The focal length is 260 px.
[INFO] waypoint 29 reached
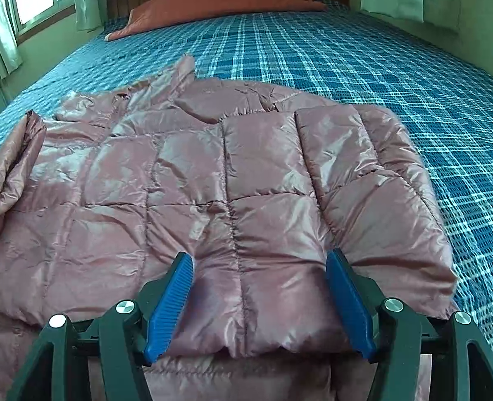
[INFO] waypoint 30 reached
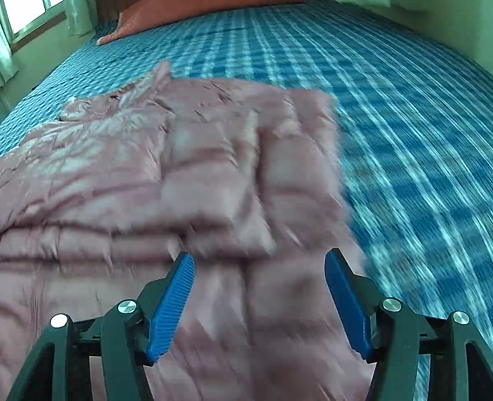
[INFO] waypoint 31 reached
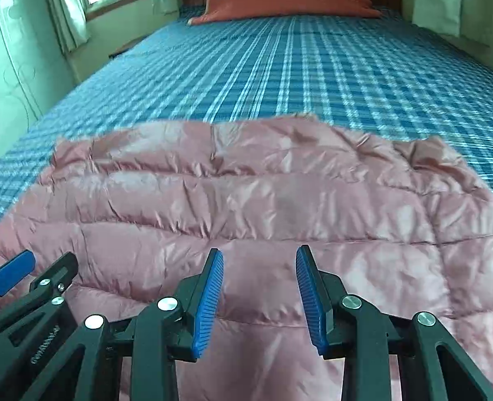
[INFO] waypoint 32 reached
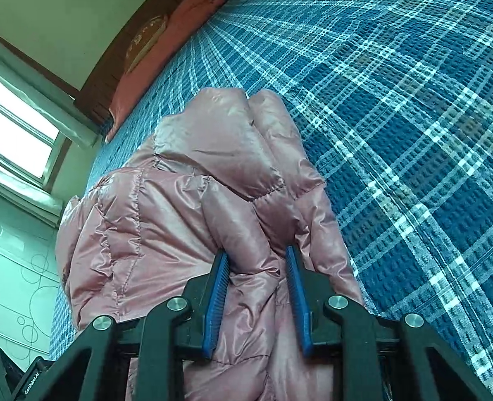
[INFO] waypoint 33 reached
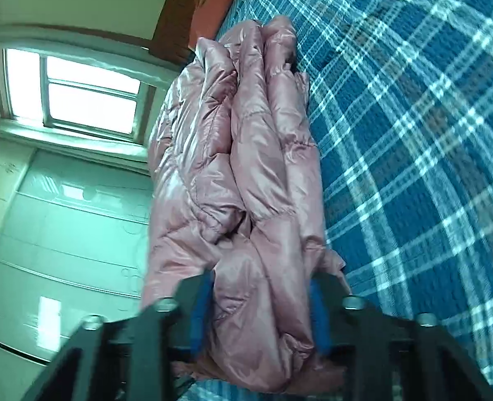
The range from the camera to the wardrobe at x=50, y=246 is 169 cm.
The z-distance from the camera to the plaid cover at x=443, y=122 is 9 cm.
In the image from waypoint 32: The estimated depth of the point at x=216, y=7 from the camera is 95 cm.
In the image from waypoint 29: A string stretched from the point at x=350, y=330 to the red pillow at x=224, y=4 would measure 114 cm.
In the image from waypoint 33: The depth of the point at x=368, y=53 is 13 cm.
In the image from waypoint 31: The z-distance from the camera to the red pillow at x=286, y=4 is 94 cm.
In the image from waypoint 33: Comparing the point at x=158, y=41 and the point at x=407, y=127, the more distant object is the point at x=158, y=41.
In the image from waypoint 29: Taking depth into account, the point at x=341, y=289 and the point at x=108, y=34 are 130 cm apart.
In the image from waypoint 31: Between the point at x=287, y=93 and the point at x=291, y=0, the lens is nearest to the point at x=287, y=93.
